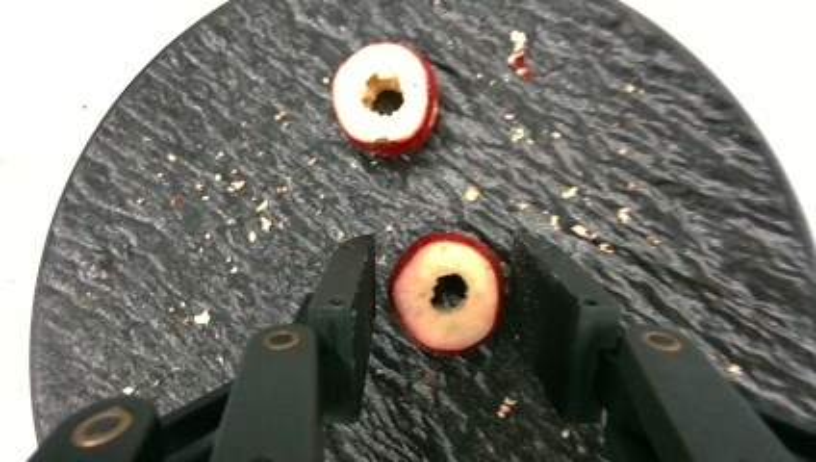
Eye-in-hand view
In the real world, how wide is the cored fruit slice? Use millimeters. 28 millimeters
